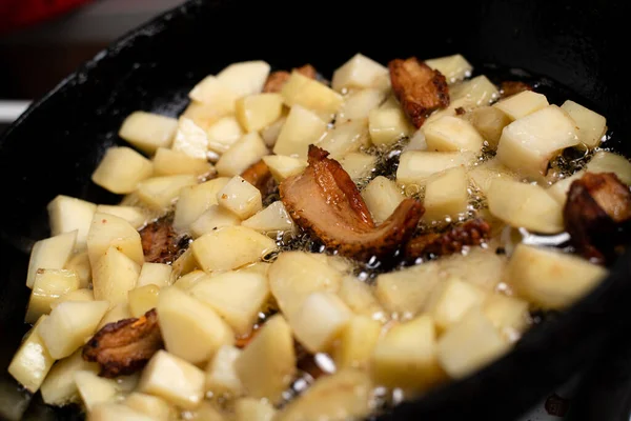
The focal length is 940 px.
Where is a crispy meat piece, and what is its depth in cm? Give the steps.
Position in the image: (344, 211)
Opposite edges: (286, 179), (403, 243)
Size in the image = √((403 − 286)² + (243 − 179)²) = 133 px
Physical size ≈ 4.9 cm
Depth = focal length × physical size ÷ size in the image = 940 × 4.9 ÷ 133 = 34.6 cm
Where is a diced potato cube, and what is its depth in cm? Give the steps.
Position in the image: (551, 276)
Opposite edges: (506, 269), (598, 282)
Size in the image = √((598 − 506)² + (282 − 269)²) = 93 px
Physical size ≈ 2.8 cm
Depth = focal length × physical size ÷ size in the image = 940 × 2.8 ÷ 93 = 28.3 cm
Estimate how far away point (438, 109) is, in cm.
38.1
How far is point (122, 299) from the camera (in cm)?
34.6
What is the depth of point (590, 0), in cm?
36.9
